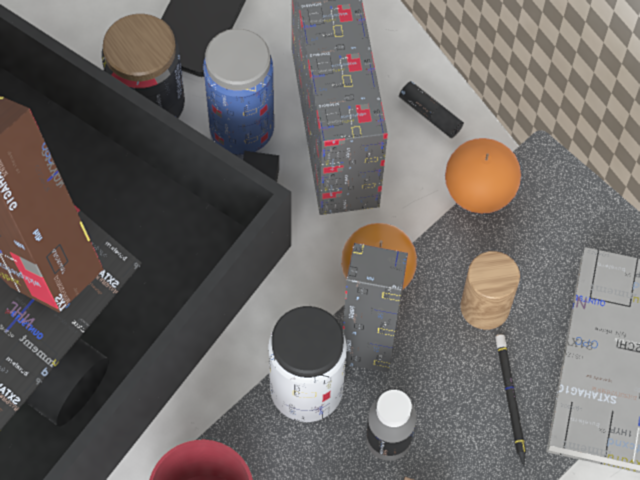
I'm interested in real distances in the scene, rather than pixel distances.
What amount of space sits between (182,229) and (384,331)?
0.261m

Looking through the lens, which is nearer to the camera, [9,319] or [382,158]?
[9,319]

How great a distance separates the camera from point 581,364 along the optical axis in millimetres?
1552

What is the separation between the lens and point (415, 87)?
1.677 metres

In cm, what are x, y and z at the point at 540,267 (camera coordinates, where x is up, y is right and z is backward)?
(-2.7, 21.5, -161.6)

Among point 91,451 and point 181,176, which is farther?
point 181,176

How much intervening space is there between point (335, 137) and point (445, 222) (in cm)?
18.9

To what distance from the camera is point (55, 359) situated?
1426 mm

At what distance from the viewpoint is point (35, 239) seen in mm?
1337

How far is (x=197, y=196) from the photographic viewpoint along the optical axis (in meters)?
1.641

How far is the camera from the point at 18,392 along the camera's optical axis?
1.414 m

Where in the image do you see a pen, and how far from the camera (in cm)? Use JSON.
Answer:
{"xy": [511, 397], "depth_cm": 155.1}

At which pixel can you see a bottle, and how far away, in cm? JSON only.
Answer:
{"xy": [391, 425], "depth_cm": 146.0}

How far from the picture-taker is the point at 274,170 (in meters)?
1.626

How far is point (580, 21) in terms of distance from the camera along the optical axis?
199.7 cm

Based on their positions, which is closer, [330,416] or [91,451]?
[91,451]

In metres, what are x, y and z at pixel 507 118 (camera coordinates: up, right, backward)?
(0.172, 0.265, -2.347)

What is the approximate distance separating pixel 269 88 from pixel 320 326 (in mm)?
259

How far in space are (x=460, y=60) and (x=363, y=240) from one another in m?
0.883
